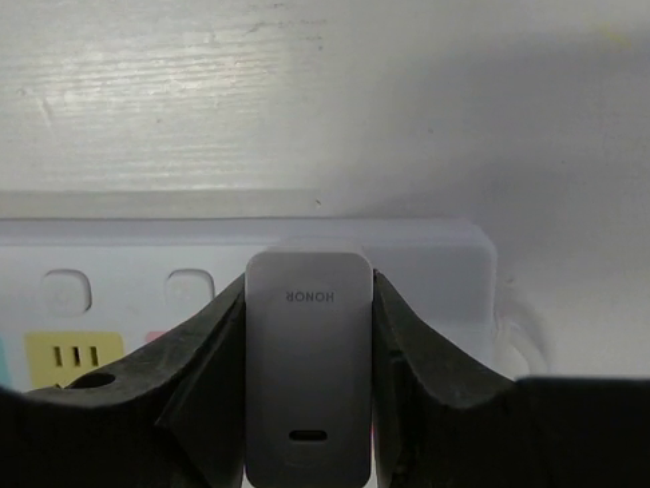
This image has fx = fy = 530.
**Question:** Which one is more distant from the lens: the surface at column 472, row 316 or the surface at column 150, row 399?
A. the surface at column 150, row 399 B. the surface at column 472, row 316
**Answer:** B

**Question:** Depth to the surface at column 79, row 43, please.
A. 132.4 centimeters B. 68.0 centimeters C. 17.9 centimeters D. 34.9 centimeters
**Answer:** C

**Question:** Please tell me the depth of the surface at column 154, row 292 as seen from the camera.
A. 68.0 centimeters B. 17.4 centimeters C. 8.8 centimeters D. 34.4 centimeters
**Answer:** B

